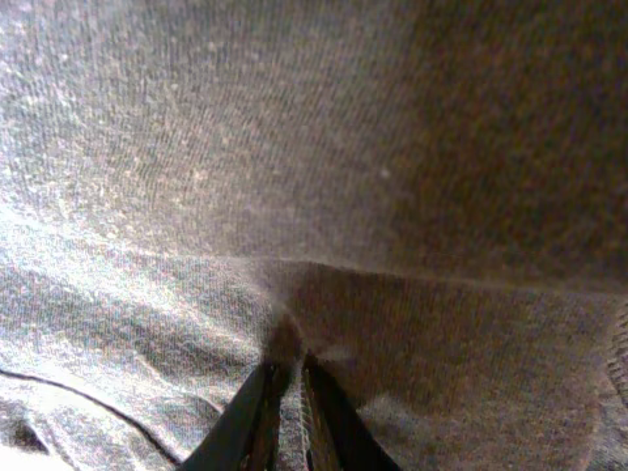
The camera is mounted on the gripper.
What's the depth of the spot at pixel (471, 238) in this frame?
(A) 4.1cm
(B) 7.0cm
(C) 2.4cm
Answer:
(B) 7.0cm
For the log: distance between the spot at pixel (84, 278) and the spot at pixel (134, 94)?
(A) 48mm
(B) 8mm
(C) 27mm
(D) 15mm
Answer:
(A) 48mm
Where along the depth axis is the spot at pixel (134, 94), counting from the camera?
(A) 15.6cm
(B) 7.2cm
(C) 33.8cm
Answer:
(B) 7.2cm
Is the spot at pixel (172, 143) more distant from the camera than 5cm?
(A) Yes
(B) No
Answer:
(A) Yes
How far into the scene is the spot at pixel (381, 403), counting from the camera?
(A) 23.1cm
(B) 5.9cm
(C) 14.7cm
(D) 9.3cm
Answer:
(D) 9.3cm
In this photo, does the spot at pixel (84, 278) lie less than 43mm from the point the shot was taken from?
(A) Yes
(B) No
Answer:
(B) No
